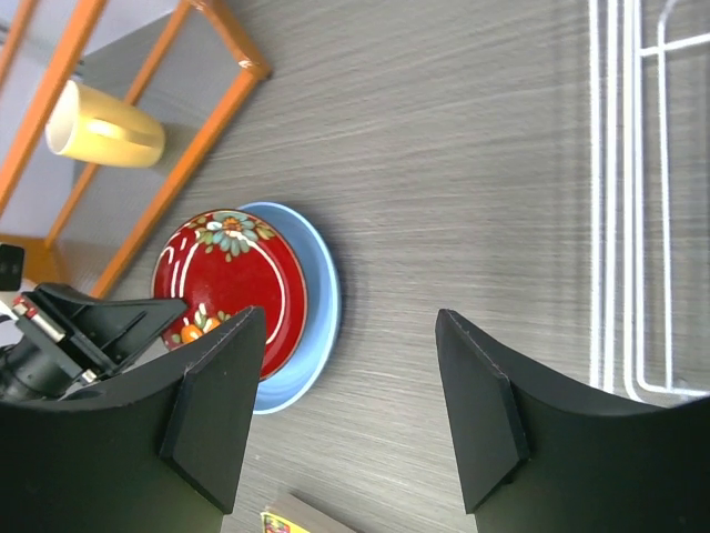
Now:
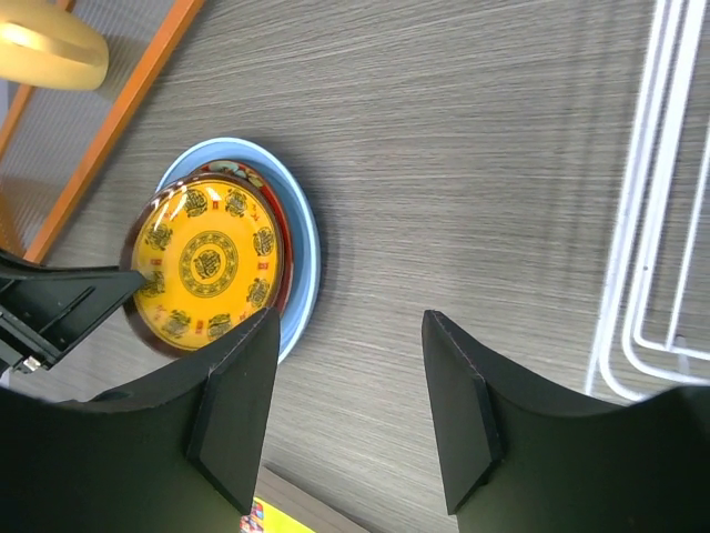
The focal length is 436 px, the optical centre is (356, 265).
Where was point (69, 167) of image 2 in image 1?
[124, 230]
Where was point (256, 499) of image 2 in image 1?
[284, 519]
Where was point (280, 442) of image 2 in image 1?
[305, 469]
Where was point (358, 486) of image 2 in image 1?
[377, 507]
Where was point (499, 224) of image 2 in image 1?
[488, 266]
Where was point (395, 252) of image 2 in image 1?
[404, 293]
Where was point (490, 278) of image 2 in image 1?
[484, 310]
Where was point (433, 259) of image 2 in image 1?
[435, 297]
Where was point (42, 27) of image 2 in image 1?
[119, 120]
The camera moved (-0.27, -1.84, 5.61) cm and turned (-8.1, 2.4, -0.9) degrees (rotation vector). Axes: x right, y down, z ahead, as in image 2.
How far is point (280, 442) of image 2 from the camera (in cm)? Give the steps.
Match in image 1: (305, 469)
Lens distortion: small
Corrected for the turn = (305, 469) rotated by (8.1, -2.4, 0.9) degrees = (287, 398)
Parallax in y = 398 − 442 = -44 px
Pixels from centre = 398 − 265 = 133 px
Depth = (focal length × move down − pixels from centre × move ahead) ÷ parallax = (436 × (-1.84) − 133 × 5.61) ÷ (-44) = (-802.24 − 746.13) ÷ (-44) = -1548.37 ÷ (-44) = 35.2 cm
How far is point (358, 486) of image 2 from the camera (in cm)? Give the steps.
Match in image 1: (377, 507)
Lens distortion: small
Corrected for the turn = (377, 507) rotated by (8.1, -2.4, 0.9) degrees = (355, 432)
Parallax in y = 432 − 486 = -54 px
Pixels from centre = 432 − 265 = 167 px
Depth = (focal length × move down − pixels from centre × move ahead) ÷ parallax = (436 × (-1.84) − 167 × 5.61) ÷ (-54) = (-802.24 − 936.87) ÷ (-54) = -1739.11 ÷ (-54) = 32.2 cm
